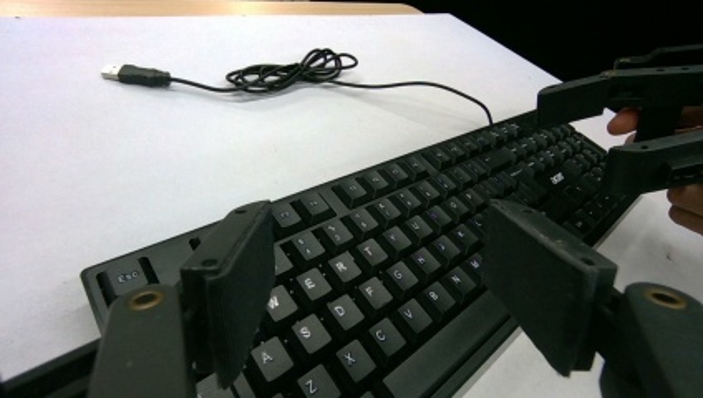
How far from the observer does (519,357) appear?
0.193m

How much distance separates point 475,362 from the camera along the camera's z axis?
0.168 m

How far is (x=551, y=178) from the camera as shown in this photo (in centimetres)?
29.8

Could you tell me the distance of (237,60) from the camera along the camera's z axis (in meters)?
0.335

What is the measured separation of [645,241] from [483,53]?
13.42 inches

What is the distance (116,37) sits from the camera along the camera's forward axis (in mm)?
310

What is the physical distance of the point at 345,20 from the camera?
0.480 m

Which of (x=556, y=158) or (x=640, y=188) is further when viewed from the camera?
(x=556, y=158)

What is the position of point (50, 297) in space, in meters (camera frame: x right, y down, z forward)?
(-0.130, 0.042, 0.154)

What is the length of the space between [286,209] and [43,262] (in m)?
0.112

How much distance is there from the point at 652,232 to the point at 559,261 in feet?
1.065

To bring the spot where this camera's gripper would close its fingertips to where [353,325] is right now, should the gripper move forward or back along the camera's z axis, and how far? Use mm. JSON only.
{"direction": "forward", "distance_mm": 45}

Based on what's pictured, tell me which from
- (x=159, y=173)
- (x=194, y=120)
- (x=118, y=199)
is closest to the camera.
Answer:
(x=118, y=199)

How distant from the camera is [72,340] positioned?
14.5 cm

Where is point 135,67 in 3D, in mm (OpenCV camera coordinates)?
(-164, -100, 271)

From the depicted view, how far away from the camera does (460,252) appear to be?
20.7 cm

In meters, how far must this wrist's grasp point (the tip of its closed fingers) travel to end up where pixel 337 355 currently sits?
0.068

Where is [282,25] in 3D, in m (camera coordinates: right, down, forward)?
(-0.080, -0.202, 0.416)

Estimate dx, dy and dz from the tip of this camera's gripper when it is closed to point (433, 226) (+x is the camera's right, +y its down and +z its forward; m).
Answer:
(0.040, 0.009, 0.104)

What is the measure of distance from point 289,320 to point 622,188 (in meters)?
0.160

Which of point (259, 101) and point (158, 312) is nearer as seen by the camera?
point (158, 312)

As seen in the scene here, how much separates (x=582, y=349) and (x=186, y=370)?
0.071 m

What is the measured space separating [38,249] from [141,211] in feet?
0.150

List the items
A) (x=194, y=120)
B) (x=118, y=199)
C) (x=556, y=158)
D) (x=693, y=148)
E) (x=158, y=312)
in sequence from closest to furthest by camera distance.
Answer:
(x=158, y=312), (x=693, y=148), (x=118, y=199), (x=194, y=120), (x=556, y=158)

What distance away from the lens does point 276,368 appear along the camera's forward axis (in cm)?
13.8

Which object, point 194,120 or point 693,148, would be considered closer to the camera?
point 693,148

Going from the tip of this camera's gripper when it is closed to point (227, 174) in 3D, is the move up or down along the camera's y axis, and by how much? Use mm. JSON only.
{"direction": "up", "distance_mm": 23}
